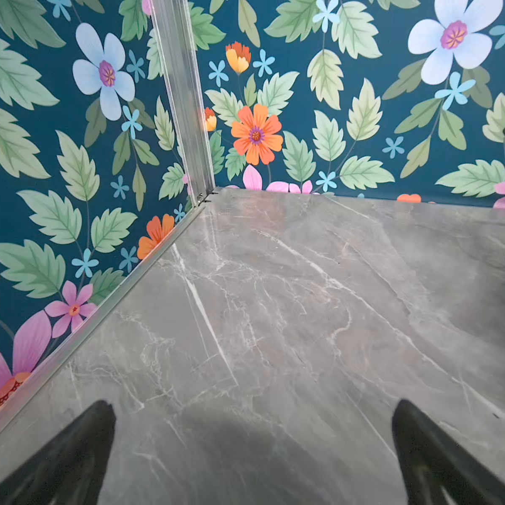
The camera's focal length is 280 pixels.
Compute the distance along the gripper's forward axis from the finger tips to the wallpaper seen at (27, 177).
0.20 metres.

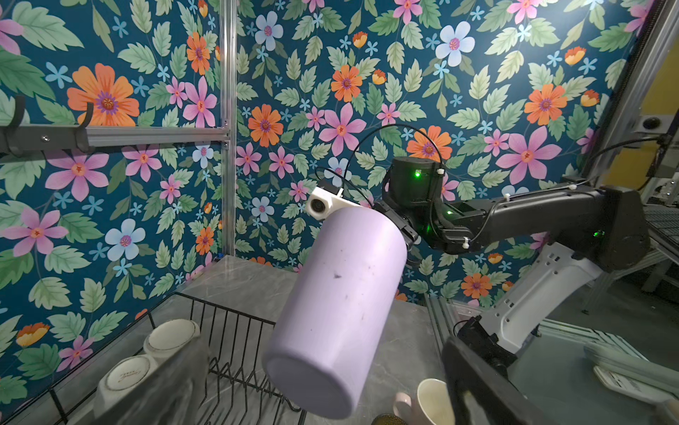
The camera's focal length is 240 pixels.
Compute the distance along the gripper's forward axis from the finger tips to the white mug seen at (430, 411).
0.15 metres.

